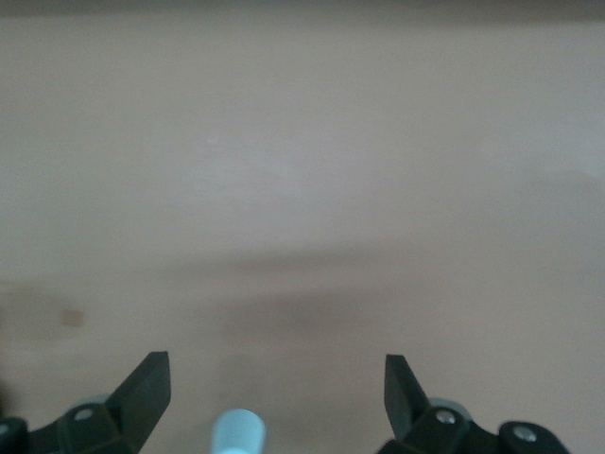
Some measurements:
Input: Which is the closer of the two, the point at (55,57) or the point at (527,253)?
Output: point at (55,57)
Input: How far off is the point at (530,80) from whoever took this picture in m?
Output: 0.568
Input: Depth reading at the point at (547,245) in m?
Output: 0.587
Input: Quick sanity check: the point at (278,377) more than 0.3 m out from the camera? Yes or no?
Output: yes
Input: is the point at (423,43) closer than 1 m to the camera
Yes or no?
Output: yes
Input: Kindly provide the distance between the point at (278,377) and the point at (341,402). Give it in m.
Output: 0.108
